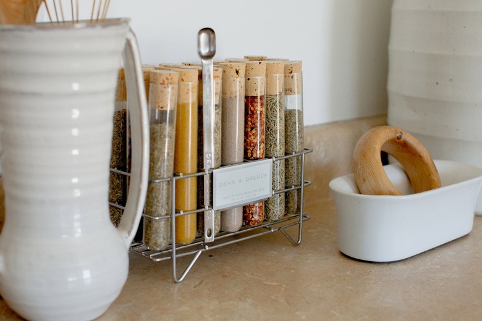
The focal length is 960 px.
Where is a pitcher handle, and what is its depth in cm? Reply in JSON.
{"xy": [136, 139], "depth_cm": 80.0}
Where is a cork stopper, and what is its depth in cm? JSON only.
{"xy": [163, 89], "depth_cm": 82.6}
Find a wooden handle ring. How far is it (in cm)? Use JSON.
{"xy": [401, 153], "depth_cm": 103.4}
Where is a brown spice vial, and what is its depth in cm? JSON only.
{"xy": [186, 154], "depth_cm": 86.0}
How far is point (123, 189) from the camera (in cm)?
89.0
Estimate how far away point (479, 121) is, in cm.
107.9
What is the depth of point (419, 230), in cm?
94.5
